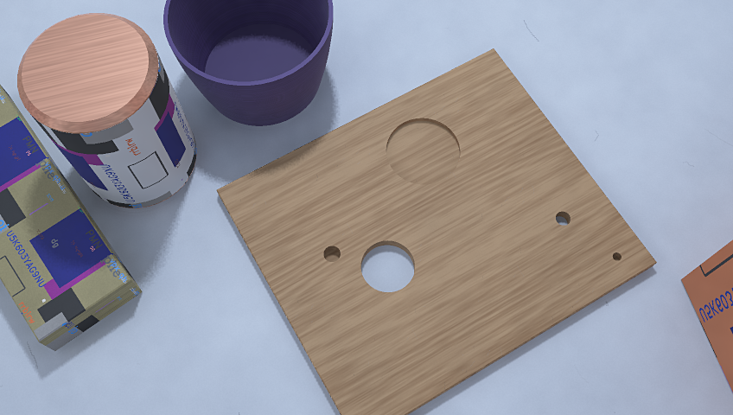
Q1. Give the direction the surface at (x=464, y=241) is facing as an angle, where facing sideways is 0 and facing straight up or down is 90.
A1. 90 deg

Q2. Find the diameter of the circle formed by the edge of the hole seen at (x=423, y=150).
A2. 5 cm

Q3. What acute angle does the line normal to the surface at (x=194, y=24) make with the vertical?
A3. 81 deg

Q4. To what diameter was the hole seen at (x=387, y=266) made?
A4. 3 cm

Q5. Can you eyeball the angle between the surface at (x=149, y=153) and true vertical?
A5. 0 deg

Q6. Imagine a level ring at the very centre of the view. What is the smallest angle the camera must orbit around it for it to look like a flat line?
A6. 68 deg

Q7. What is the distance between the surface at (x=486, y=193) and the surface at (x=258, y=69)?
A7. 18 cm

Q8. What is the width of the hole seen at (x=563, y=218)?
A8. 1 cm

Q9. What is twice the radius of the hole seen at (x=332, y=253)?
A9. 1 cm

